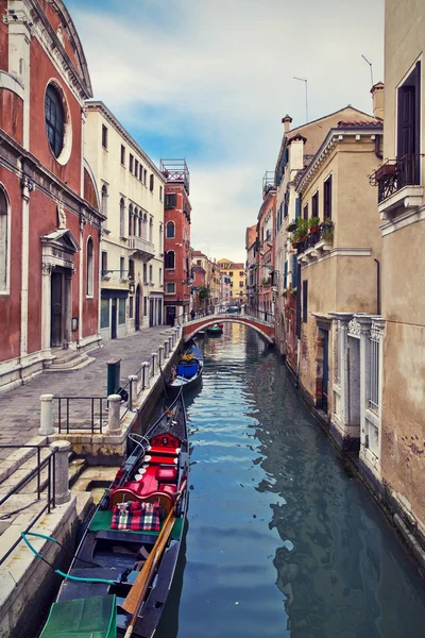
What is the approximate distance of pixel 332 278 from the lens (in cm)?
1003

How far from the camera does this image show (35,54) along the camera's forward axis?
1143 centimetres

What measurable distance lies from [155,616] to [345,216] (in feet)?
26.9

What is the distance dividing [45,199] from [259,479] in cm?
947

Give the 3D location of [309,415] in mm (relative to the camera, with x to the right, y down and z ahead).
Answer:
(2844, 2813, 12492)

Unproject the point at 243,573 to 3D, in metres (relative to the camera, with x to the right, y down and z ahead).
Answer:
(0.40, 3.24, 5.45)

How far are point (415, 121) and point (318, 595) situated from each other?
6.20 meters

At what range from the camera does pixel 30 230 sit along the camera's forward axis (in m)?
11.2

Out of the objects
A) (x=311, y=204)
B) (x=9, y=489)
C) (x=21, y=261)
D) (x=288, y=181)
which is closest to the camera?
(x=9, y=489)

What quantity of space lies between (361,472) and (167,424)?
3.81 metres

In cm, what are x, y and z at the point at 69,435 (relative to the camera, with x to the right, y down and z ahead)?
(-236, 192, 706)

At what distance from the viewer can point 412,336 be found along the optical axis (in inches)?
219

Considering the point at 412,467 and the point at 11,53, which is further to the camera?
the point at 11,53

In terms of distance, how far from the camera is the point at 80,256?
51.2ft

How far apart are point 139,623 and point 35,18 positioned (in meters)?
13.3

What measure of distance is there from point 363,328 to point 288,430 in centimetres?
475

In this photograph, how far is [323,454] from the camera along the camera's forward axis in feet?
30.9

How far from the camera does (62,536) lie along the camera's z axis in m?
4.64

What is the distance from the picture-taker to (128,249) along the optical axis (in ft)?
83.8

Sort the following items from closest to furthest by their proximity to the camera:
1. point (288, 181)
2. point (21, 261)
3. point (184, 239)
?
point (21, 261) → point (288, 181) → point (184, 239)

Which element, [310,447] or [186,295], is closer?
[310,447]

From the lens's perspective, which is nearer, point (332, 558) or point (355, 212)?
point (332, 558)

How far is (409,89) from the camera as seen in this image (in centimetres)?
612
